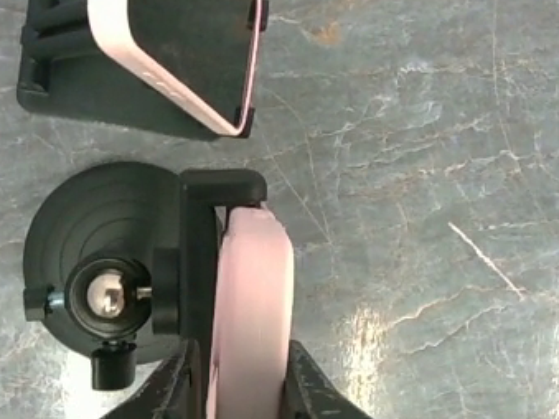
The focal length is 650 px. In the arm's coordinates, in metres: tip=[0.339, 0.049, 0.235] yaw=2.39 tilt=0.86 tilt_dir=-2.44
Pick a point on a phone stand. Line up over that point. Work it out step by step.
Phone stand: at (68, 80)
Where the gripper would land: (238, 351)
Gap right in the image ~ -0.065 m
Gap up in the image ~ 0.117 m
Image right, in the arm's axes = (cos(yaw), sin(yaw)) = (cos(2.39), sin(2.39)) = (-0.731, 0.683)
Image up, in the arm's axes = (-sin(yaw), cos(yaw)) = (-0.683, -0.731)
Move = gap right * image right + gap up * image up = -0.065 * (-0.731, 0.683) + 0.117 * (-0.683, -0.731) = (-0.032, -0.130) m
New position = tip + move = (0.339, 0.049) + (-0.032, -0.130) = (0.307, -0.081) m
Length of the move = sqrt((-0.032)**2 + (-0.130)**2) = 0.134 m
Lined up before the move (within 0.02 m)? 0.134 >= 0.02, so no
